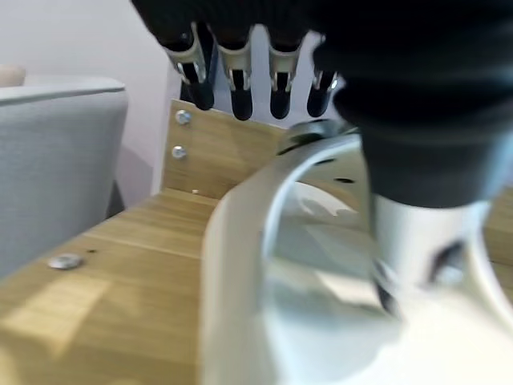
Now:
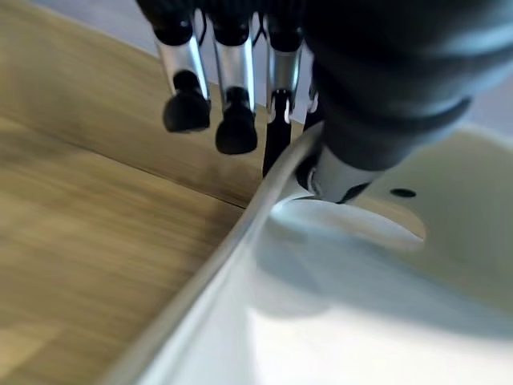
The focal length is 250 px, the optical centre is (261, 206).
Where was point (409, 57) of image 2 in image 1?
on the gripper
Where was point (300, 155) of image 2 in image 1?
moved
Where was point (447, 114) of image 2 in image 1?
on the gripper
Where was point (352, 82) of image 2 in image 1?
on the gripper
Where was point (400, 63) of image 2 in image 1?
on the gripper
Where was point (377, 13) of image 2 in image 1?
on the gripper
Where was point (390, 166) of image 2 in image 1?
on the gripper
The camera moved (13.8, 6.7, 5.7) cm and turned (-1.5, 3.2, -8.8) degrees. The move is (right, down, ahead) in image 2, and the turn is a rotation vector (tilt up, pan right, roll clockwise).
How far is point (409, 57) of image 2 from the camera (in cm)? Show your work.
Match in image 1: it moves with the camera, so can't triangulate
Estimated depth: about 4.8 cm
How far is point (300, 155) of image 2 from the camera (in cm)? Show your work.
Match in image 1: it moved, so can't triangulate
Estimated depth: about 10.9 cm
